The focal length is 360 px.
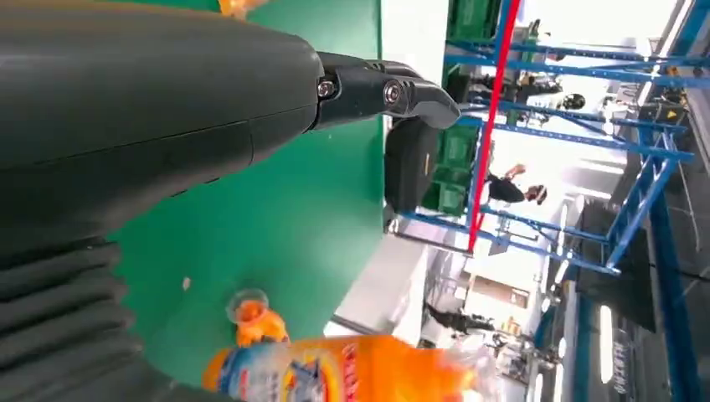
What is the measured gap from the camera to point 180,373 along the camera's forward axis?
0.48m

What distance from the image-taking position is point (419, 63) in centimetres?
104.4

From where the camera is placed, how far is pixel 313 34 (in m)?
0.56

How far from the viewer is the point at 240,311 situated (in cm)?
53.0

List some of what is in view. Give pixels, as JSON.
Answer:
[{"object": "held bottle", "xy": [352, 368]}]
